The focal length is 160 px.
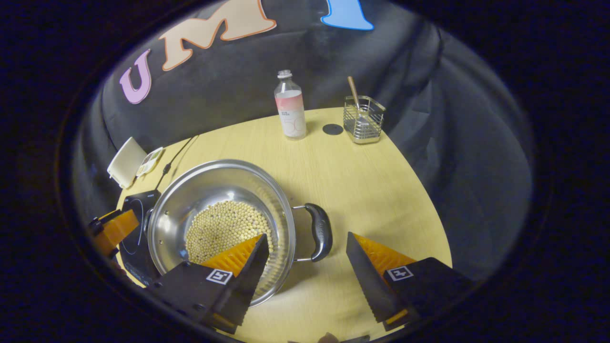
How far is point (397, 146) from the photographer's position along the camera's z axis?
25.22 inches

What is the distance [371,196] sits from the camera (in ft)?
0.869

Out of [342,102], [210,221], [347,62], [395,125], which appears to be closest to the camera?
[210,221]

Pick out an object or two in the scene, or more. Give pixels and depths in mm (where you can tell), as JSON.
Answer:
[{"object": "wire holder", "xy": [365, 118]}, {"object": "bottle", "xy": [290, 107], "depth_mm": 311}, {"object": "steel pot", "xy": [209, 183], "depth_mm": 264}, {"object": "black induction cooktop", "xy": [147, 201]}, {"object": "small black disc", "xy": [332, 128], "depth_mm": 413}]

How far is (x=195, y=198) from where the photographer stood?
26.2 centimetres

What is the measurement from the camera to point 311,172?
1.040ft

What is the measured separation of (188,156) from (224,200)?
29.3cm

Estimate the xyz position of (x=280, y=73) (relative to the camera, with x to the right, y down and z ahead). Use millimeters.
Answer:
(-54, -248, 259)

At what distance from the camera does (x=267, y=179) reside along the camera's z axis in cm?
21.7

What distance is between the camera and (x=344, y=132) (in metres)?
0.396

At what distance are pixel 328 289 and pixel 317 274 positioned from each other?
35 millimetres

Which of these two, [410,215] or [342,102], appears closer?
[410,215]

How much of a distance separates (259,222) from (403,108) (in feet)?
2.284

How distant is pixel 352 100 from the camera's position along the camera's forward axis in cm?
33.7

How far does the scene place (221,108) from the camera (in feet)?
1.409

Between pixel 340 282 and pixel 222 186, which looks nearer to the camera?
pixel 340 282

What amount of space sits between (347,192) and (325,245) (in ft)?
0.475

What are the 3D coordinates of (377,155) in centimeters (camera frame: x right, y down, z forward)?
(16.7, -5.2, 32.9)
